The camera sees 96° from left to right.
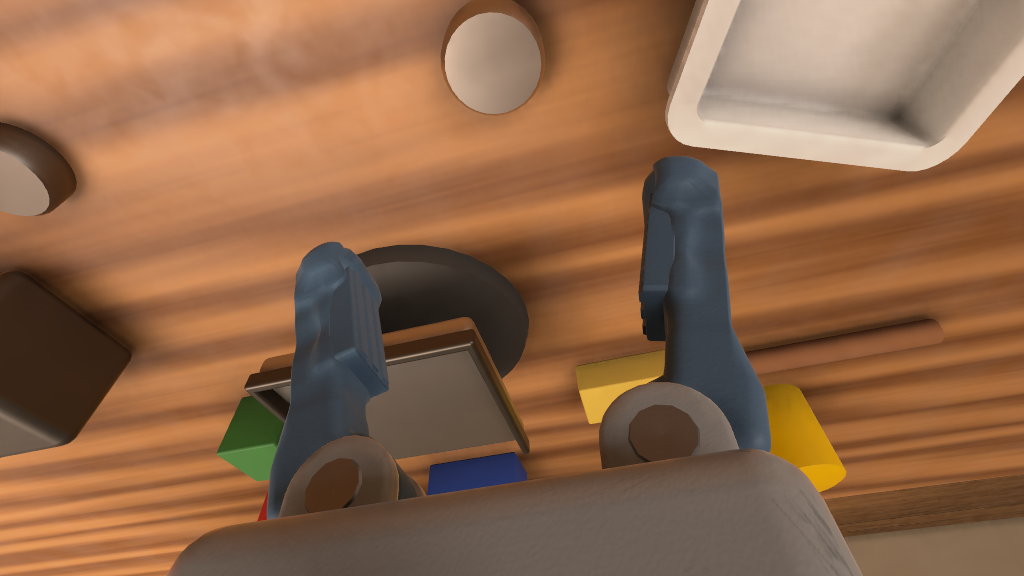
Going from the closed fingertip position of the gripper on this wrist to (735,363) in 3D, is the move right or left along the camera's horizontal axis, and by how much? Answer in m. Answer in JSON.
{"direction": "right", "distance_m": 0.037}

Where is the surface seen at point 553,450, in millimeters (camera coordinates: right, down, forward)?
(41, 161, 458)

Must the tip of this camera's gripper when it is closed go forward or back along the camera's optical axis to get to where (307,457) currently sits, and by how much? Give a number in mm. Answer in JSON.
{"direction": "back", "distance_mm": 43}

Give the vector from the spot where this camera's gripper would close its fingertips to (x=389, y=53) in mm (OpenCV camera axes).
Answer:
(-51, -89, 82)

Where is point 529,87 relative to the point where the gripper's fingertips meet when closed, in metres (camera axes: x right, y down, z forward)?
(0.011, -0.072, 0.077)

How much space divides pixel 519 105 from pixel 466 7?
4.3 cm

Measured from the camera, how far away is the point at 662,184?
3.94 inches

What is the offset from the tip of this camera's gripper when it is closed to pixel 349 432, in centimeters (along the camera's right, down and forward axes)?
(-2.6, 4.0, -3.8)

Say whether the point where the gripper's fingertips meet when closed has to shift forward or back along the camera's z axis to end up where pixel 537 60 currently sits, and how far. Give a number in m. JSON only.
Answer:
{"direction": "forward", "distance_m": 0.069}

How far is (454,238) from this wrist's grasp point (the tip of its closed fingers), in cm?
15.6

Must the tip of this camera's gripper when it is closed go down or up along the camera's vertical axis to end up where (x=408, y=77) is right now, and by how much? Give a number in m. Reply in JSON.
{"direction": "up", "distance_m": 0.082}

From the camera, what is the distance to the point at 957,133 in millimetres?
200

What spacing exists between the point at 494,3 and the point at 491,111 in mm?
41

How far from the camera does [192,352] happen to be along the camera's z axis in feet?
1.114

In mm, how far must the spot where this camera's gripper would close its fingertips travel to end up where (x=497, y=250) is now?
160

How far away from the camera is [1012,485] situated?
94.53 inches

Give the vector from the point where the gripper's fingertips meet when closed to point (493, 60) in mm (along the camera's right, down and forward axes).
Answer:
(-5, -80, 69)

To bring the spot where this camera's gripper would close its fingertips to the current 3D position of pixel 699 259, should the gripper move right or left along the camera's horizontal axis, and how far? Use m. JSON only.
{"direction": "right", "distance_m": 0.039}

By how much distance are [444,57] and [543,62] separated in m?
0.041

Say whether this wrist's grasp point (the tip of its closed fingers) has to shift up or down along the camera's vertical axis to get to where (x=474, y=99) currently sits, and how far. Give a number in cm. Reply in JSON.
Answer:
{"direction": "up", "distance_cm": 6.8}
